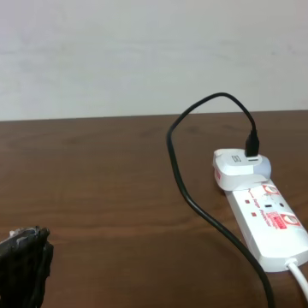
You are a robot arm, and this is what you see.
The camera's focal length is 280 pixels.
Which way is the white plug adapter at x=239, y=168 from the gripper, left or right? right
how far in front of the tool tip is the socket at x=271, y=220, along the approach 17.1 centimeters
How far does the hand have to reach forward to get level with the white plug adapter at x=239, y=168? 23.4 centimeters
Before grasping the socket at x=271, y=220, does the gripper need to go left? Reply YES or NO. NO
